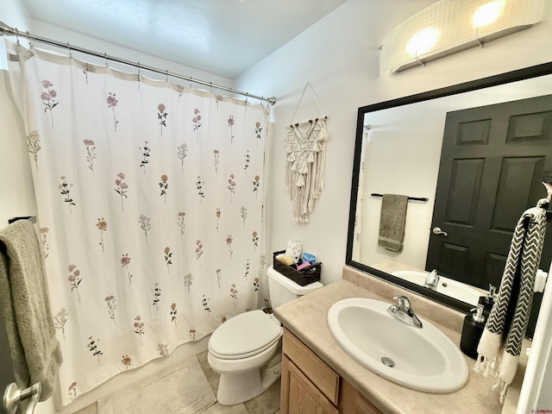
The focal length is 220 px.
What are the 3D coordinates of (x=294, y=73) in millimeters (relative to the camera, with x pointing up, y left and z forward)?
(953, -133, 1562)

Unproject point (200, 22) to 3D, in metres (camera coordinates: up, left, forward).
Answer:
(1.15, 0.47, 1.37)

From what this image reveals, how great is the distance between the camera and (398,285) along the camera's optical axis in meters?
1.10

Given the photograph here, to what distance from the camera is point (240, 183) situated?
174 centimetres

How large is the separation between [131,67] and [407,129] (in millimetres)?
2022

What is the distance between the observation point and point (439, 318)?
95 centimetres

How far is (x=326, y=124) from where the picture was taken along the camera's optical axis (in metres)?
1.39

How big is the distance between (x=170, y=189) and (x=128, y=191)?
0.24 m

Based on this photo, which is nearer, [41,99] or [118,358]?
[41,99]

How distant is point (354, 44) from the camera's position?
120 centimetres

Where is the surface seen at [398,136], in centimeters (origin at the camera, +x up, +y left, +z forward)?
(36, -62, 111)

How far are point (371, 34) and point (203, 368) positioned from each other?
2390 millimetres

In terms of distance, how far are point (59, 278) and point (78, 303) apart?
0.63ft

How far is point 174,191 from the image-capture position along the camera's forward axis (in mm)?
1475

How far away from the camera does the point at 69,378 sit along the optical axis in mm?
1273

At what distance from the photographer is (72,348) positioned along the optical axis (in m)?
1.28

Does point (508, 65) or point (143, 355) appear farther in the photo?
point (143, 355)

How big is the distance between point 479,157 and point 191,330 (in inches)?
80.3

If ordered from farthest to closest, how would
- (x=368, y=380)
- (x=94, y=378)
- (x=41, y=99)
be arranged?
(x=94, y=378)
(x=41, y=99)
(x=368, y=380)

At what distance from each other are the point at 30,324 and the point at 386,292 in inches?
53.8

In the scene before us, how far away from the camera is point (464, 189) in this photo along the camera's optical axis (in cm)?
91

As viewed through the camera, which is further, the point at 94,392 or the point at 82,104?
the point at 94,392

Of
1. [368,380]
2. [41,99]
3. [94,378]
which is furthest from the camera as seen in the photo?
[94,378]
